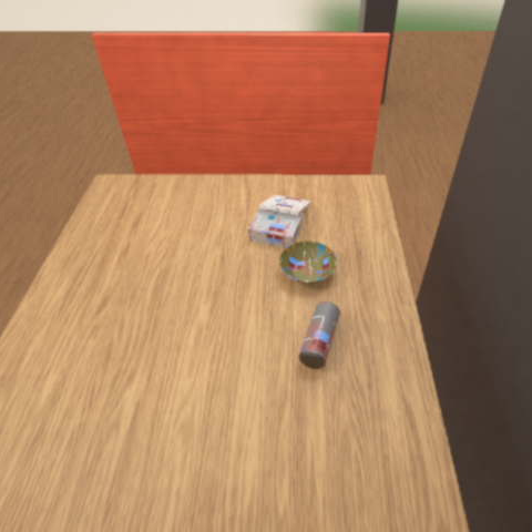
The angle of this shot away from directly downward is 45 degrees.
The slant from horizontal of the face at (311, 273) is 0 degrees.
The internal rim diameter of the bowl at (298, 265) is 13 centimeters.
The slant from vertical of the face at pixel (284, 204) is 67 degrees.
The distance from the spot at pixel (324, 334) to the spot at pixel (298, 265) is 24 centimeters.
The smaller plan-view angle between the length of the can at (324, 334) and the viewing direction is 23 degrees.
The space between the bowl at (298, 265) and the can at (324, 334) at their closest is 6 centimeters.
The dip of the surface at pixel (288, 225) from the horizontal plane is 0 degrees.
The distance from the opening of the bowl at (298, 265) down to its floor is 4 centimeters.
